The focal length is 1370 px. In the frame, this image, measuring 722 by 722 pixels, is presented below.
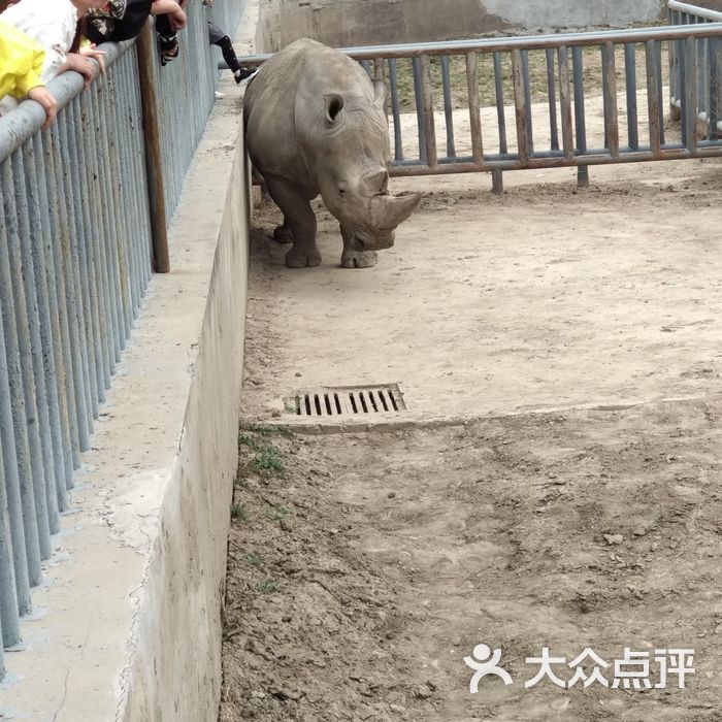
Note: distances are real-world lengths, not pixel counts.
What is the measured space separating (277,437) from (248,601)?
5.24 ft

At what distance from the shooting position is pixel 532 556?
467 cm

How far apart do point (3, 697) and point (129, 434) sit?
123cm

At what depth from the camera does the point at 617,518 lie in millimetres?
4855

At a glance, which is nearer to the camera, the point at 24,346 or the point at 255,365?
the point at 24,346

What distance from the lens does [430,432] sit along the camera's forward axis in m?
5.90

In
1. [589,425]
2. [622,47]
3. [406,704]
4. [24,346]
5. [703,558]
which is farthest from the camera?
[622,47]

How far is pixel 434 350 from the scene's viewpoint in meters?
7.07

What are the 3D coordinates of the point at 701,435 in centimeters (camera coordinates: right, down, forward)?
(137, 30, 549)

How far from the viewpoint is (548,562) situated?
4.61 metres

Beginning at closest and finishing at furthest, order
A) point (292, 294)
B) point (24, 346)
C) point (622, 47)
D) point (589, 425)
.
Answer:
point (24, 346) < point (589, 425) < point (292, 294) < point (622, 47)

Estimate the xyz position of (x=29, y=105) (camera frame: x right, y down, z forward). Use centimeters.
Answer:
(-70, -54, 288)

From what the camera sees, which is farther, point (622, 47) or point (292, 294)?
point (622, 47)

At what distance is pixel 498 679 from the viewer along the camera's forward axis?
3916 mm

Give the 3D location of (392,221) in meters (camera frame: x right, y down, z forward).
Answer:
(0.19, -0.84, 8.20)

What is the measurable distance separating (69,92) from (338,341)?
414 cm

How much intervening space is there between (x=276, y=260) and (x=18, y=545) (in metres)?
6.93

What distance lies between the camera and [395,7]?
68.3 feet

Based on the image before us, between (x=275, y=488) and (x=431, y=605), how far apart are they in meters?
1.09

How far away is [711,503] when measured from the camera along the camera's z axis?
4848 mm

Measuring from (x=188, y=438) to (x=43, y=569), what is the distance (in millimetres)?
886

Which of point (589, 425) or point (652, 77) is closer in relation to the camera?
point (589, 425)

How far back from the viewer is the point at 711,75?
11.3 m
